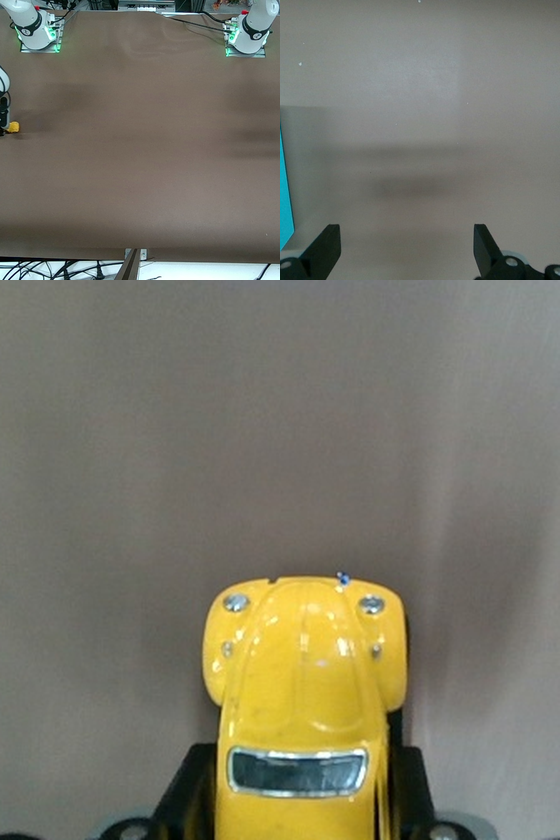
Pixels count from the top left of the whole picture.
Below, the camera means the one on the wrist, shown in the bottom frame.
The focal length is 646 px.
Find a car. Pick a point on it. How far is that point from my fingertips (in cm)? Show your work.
Where the fingertips would meet: pixel (308, 782), depth: about 16.4 cm
Car: pixel (301, 764), depth: about 12.9 cm
Ahead = object depth - fingertip depth = 12.9 - 16.4 = -3.5 cm
Right of the fingertips: about 0.1 cm
Down from the fingertips: about -1.6 cm
Total distance = sqrt(ahead^2 + right^2 + down^2) = sqrt((-3.5)^2 + 0.1^2 + (-1.6)^2) = 3.8 cm
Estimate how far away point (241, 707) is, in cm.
13.2
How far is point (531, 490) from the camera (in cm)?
14.9
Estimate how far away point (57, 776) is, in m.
0.167
